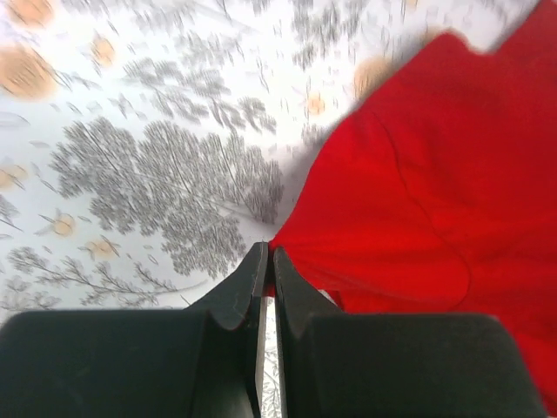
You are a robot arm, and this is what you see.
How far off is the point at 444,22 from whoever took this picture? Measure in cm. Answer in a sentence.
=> The camera sees the point at 444,22 at a depth of 25.6 cm.
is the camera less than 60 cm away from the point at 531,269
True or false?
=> true
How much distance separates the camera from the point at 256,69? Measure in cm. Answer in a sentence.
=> By my estimate, the point at 256,69 is 23.5 cm from the camera.
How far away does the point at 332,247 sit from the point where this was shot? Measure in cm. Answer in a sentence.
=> Relative to the camera, the point at 332,247 sits at a depth of 24.6 cm.
